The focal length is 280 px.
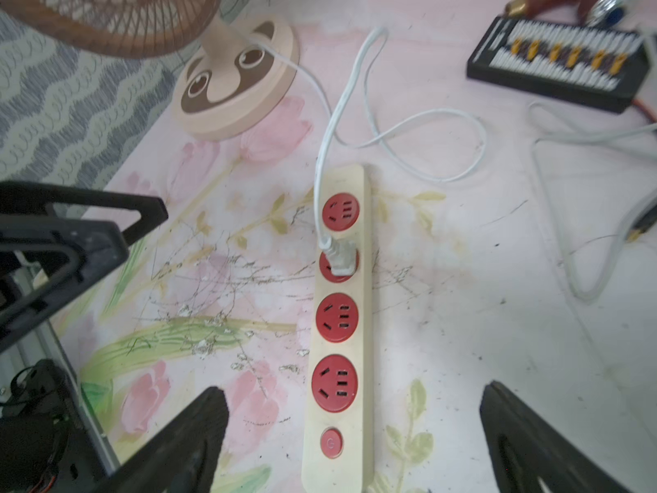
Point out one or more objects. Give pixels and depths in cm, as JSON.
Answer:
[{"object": "white plug", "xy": [340, 260], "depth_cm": 21.7}]

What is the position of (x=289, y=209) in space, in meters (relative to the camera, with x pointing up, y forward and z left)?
(0.040, 0.322, 0.043)

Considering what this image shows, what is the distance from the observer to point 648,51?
0.680 ft

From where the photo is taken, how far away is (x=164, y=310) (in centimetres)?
34.3

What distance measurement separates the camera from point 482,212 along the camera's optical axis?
23.7 cm

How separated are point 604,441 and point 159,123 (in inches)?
25.33

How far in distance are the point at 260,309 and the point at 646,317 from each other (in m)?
0.312

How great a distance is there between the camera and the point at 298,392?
0.250 metres

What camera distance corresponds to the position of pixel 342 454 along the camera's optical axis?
19.5cm

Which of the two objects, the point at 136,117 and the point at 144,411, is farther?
the point at 136,117

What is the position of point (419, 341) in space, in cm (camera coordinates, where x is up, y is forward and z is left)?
(-7.3, 22.4, -7.6)

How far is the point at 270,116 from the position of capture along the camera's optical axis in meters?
0.388

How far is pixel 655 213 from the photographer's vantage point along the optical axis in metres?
0.184

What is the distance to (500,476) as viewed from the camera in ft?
0.268

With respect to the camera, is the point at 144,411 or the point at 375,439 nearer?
the point at 375,439

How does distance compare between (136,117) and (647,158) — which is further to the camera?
(136,117)

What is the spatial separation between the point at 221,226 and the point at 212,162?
10.7cm

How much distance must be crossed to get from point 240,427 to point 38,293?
21.1 centimetres
